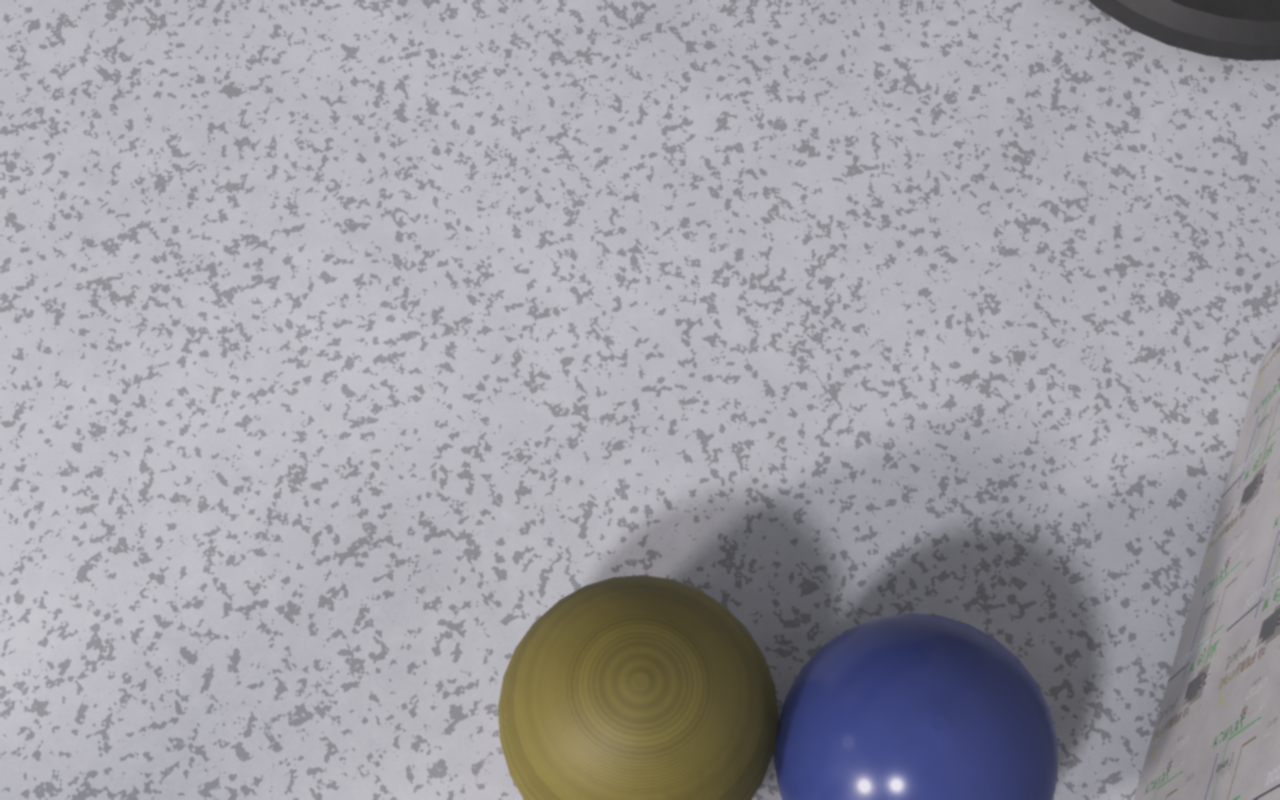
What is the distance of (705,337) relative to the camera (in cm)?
51.2

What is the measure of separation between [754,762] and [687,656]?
31 millimetres

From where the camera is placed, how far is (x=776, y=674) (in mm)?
475

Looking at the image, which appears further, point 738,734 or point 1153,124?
point 1153,124

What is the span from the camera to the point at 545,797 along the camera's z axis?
1.364 feet

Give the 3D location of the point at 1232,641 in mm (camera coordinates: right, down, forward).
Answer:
(136, 56, 421)

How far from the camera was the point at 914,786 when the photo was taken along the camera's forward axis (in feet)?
1.32

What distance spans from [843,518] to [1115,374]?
0.09 m

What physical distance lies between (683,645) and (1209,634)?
0.13 meters

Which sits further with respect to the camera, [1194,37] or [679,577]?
[1194,37]

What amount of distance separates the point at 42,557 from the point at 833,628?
0.689 feet

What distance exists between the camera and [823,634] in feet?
1.57

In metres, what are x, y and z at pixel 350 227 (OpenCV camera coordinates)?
(-0.083, -0.049, 0.524)

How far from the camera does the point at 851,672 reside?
416 millimetres

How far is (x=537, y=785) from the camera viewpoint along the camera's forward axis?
16.37 inches

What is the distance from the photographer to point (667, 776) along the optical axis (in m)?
0.41

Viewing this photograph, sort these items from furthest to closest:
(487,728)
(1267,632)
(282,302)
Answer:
(282,302) → (487,728) → (1267,632)
